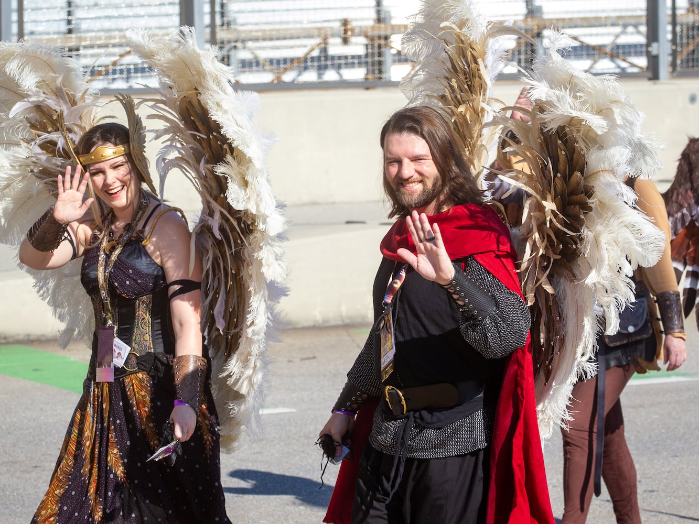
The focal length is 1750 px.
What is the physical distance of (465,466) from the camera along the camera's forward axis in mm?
5008

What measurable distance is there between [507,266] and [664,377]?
8.86 metres

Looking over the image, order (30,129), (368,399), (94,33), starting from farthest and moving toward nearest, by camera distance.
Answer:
(94,33) > (30,129) > (368,399)

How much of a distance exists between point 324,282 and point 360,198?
723 centimetres

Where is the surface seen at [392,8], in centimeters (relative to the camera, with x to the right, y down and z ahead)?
(58, -343, 2367)

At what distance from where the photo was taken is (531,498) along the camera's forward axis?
493cm

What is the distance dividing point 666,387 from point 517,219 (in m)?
6.65

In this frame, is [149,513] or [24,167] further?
[24,167]

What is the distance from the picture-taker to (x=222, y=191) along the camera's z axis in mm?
6031

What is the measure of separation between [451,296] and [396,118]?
0.80 m

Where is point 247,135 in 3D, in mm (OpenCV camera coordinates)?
(-327, -404, 5605)

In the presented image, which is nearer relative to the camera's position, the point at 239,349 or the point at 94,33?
the point at 239,349

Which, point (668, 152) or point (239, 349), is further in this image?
point (668, 152)

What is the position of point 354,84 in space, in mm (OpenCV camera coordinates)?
(71, -2417, 23860)

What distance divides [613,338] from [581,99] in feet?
9.11

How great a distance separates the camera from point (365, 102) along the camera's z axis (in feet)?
78.1

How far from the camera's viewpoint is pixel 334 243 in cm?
1709

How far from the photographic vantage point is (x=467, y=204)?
5.27m

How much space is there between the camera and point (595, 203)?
15.9ft

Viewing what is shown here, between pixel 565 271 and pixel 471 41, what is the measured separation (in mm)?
1170

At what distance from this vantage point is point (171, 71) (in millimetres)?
5776

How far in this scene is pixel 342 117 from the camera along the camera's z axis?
23687 mm

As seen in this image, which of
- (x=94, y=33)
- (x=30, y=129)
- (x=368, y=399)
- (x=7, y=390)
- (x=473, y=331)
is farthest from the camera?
(x=94, y=33)
